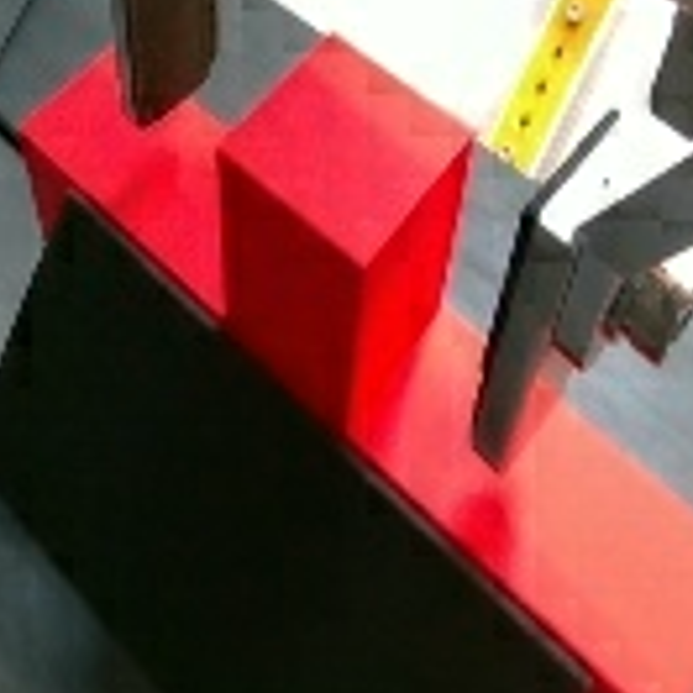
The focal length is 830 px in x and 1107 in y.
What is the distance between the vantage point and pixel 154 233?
0.542 feet

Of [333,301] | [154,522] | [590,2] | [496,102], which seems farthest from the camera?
[496,102]

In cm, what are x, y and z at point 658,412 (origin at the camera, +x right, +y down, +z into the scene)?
(15.3, 2.5, 42.0)

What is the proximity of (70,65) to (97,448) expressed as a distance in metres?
0.394

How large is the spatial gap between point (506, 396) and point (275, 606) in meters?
0.049

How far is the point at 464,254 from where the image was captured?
1.508 feet

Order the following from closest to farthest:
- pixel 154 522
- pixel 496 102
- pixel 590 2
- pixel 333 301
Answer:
pixel 333 301 < pixel 154 522 < pixel 590 2 < pixel 496 102

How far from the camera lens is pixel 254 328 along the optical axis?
148mm

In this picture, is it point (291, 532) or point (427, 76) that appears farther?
point (427, 76)

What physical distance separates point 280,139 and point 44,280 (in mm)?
63

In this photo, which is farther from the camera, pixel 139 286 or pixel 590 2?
pixel 590 2

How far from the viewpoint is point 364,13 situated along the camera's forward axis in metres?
0.629

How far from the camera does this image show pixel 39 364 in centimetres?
16.4

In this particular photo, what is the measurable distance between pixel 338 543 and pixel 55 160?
8.9 centimetres

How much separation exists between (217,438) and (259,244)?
3.1 cm

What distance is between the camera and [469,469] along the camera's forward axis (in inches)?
5.70

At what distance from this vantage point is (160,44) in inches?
6.00

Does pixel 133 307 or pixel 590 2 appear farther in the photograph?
pixel 590 2

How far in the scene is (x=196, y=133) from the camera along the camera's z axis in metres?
0.179

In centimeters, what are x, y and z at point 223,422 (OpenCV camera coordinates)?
(-2.3, 1.1, 14.9)

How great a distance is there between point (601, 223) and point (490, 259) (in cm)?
35.9

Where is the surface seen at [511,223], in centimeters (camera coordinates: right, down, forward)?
(9.2, -5.1, 47.5)

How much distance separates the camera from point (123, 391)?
15.7cm
